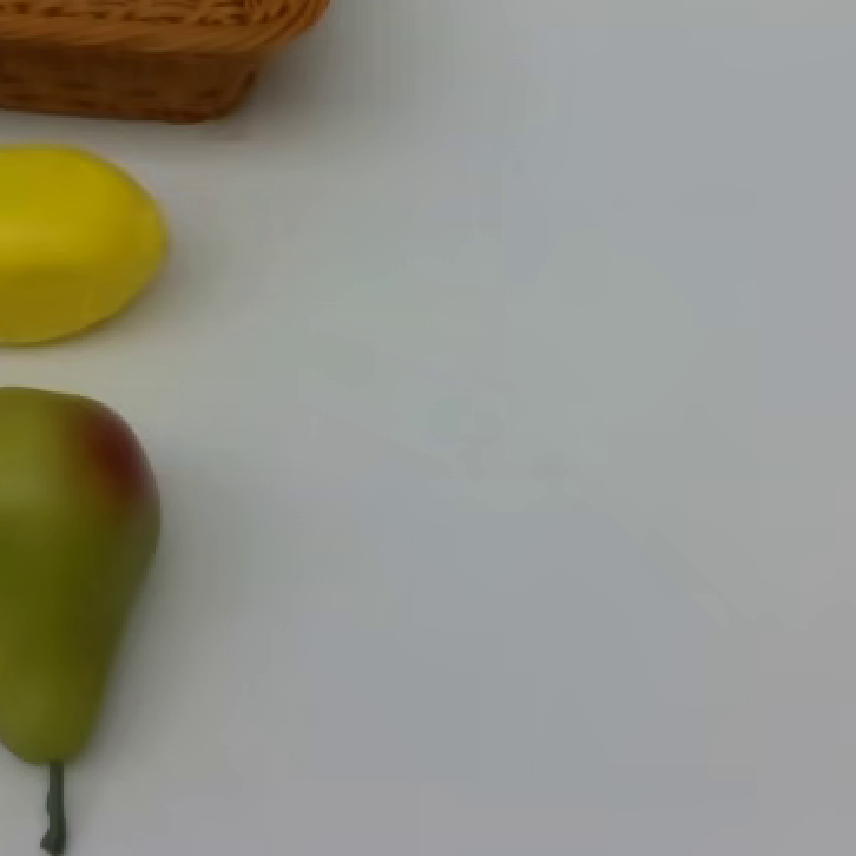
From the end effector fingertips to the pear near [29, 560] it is 0.260 metres.
